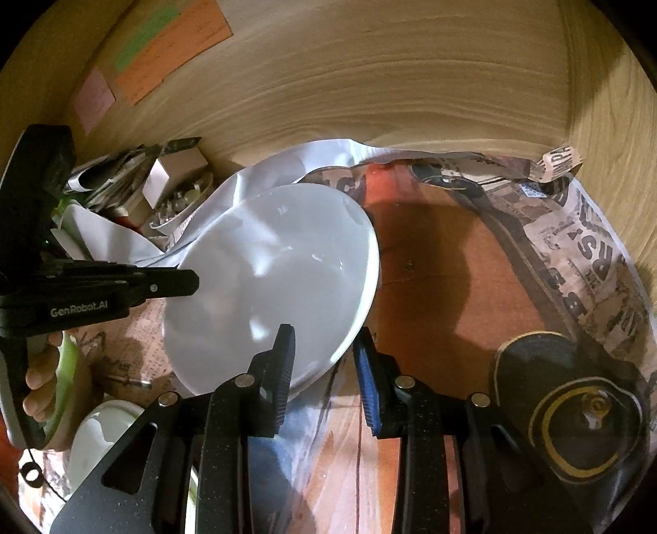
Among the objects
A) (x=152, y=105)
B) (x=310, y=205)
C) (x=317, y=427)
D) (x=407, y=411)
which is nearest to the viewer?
(x=407, y=411)

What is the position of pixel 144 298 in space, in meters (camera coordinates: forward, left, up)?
(0.126, 0.108, -0.016)

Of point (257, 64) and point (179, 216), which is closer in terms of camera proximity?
point (257, 64)

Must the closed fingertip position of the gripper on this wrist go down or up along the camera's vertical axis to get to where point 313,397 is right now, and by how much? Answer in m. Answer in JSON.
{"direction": "down", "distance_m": 0.035}

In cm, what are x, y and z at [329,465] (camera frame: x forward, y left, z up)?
(10.2, -0.4, -9.9)

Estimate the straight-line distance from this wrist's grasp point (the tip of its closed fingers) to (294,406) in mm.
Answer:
45

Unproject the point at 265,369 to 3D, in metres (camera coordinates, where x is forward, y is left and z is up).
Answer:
(0.087, 0.021, -0.036)

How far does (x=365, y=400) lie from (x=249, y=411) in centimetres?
4.2

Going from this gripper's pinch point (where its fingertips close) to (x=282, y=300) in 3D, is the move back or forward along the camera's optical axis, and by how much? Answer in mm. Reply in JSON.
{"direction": "forward", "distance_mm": 49}

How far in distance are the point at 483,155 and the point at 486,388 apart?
0.21 m

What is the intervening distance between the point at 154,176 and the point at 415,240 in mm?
299

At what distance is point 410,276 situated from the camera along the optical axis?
163 millimetres

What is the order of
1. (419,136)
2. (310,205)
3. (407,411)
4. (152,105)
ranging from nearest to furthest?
(407,411) → (310,205) → (419,136) → (152,105)

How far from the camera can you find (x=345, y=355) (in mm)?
144

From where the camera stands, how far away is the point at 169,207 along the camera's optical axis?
26.7cm

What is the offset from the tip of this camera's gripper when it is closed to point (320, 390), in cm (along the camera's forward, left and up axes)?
(0.5, 0.2, -3.1)

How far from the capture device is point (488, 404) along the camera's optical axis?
2.47 inches

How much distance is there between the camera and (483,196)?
0.19 metres

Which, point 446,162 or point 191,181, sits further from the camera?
point 191,181

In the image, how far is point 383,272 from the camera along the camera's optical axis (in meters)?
0.17

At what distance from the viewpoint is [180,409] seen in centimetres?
6.2

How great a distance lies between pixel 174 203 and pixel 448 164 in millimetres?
319

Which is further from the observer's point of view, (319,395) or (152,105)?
(152,105)

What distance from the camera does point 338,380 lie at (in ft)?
0.44

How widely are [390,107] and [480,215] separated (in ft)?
0.42

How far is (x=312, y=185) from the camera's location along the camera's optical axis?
0.17 m

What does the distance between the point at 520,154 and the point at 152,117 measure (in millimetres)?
457
